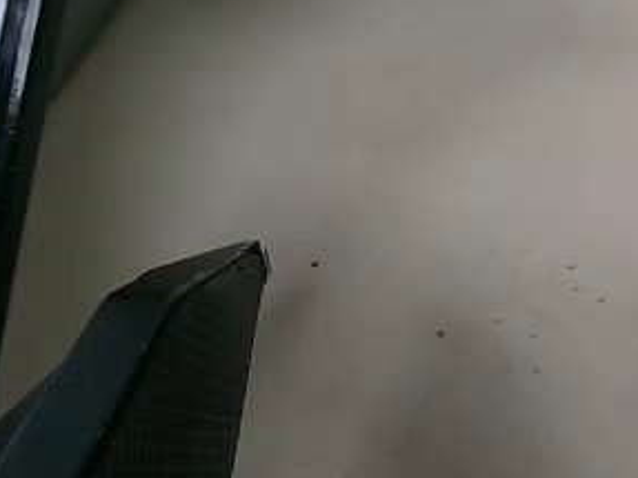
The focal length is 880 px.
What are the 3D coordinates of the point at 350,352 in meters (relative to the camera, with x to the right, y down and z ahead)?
(0.005, 0.017, 0.132)

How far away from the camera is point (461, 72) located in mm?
150

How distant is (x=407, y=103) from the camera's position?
14.9 cm

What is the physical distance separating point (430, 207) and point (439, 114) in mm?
18

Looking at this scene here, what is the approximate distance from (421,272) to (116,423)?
74mm

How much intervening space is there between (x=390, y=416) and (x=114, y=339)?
0.059 meters

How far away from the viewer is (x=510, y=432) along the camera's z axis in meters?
0.121

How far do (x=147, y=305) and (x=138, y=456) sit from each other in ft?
0.048

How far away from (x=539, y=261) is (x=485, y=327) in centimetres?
1.3

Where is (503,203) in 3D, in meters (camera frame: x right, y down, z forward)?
(0.029, -0.006, 0.136)

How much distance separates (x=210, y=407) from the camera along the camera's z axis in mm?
85

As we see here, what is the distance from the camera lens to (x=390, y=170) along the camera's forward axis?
0.469ft

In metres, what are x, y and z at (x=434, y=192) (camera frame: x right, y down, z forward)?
(0.019, -0.008, 0.140)

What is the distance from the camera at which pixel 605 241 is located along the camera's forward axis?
0.129 m

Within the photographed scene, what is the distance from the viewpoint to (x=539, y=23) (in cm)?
15.1

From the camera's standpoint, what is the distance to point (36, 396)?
2.88 inches

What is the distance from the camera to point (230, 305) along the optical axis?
9.2cm
